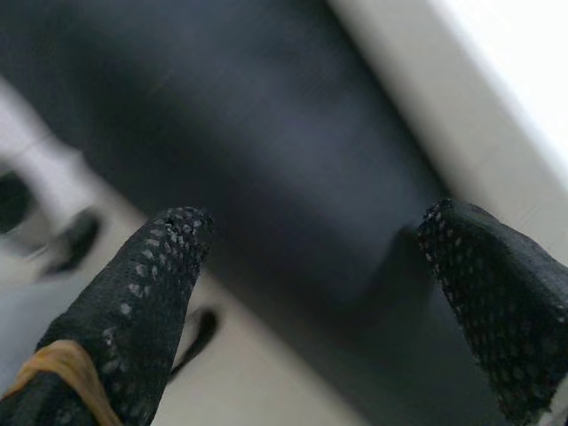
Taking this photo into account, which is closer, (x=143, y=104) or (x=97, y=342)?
(x=97, y=342)

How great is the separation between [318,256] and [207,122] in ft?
0.16

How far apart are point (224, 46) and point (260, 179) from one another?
0.126ft

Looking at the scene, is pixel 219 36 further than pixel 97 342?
Yes

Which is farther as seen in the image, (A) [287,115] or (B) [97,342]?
(A) [287,115]

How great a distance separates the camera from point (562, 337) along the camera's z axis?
5.4 centimetres

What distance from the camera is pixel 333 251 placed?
10.0 cm

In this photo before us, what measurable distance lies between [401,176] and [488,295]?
0.143 feet

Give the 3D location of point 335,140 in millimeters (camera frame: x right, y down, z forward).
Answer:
(15, -20, 102)

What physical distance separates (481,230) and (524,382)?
2.9cm

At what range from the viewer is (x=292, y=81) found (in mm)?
102

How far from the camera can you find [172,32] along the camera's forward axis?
9.6cm

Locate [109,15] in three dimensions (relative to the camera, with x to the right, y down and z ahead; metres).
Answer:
(-0.047, -0.053, 0.096)

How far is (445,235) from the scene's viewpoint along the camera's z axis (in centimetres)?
8.7

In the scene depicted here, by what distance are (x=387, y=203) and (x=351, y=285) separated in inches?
1.01

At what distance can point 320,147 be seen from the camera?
0.10 metres

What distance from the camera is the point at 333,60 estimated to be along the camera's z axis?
0.10 metres

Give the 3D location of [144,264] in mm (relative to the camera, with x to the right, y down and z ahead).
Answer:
(-27, 10, 69)

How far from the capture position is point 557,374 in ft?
0.18

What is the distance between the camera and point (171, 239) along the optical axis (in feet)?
0.27

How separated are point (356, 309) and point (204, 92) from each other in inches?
2.85
